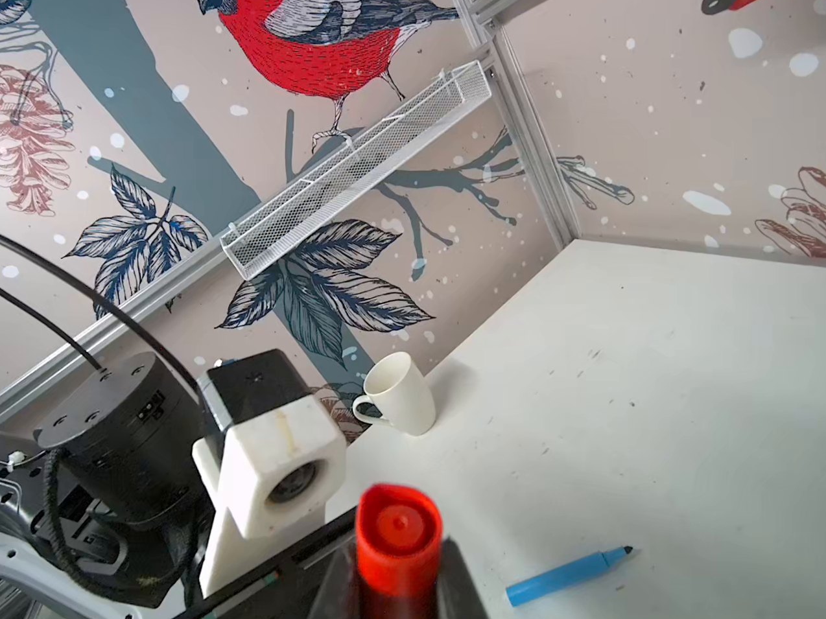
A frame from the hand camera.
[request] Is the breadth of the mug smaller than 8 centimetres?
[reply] No
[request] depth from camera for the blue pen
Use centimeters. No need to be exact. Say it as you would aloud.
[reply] Thirty-nine centimetres
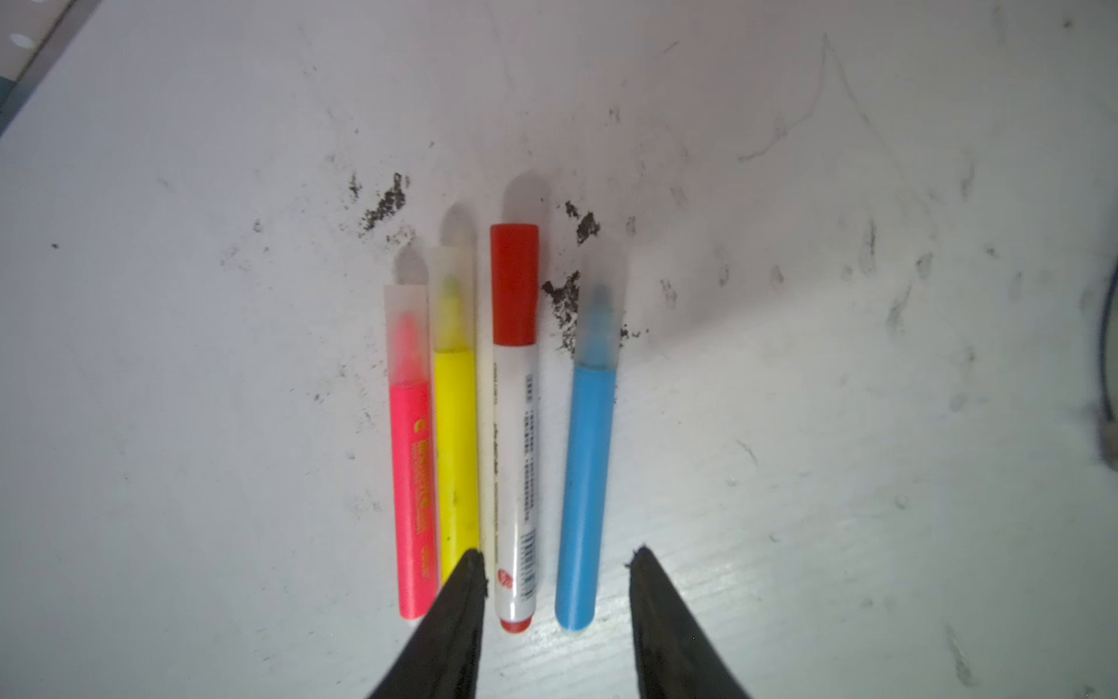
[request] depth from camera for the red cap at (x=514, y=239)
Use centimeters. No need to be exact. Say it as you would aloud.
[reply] Thirteen centimetres
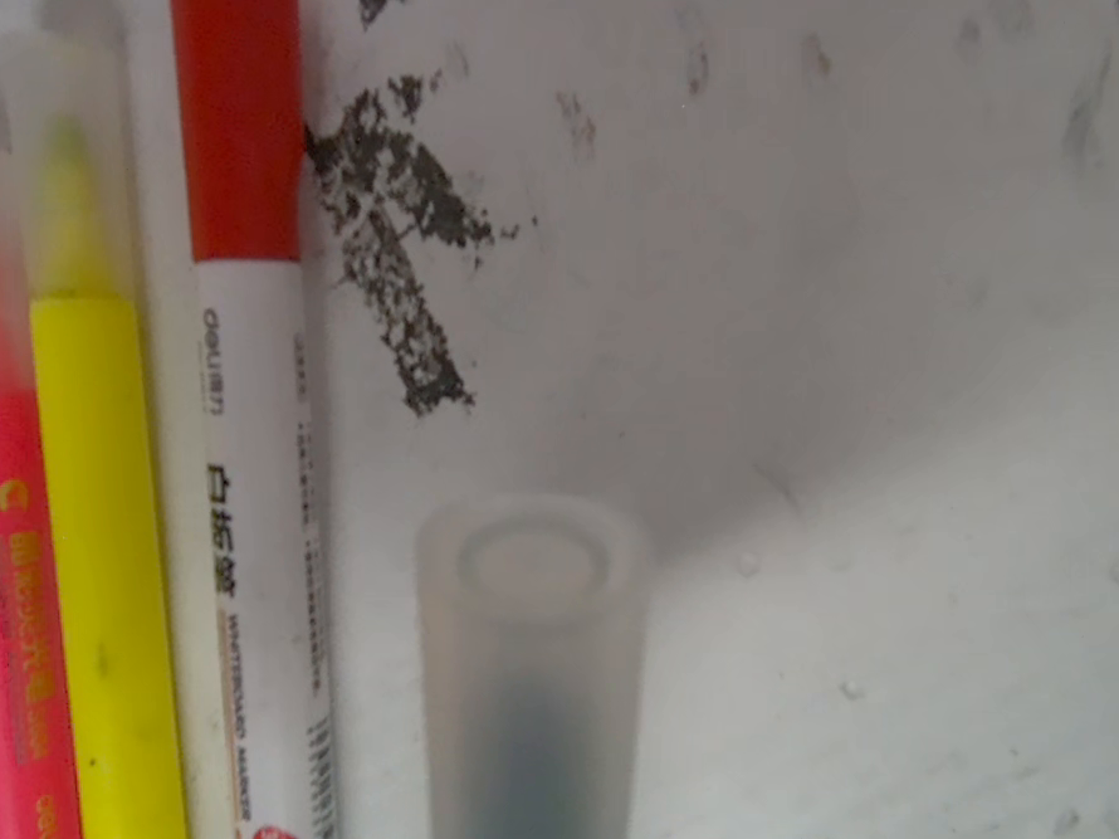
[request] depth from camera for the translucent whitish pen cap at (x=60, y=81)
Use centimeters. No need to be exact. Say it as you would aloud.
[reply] Thirteen centimetres
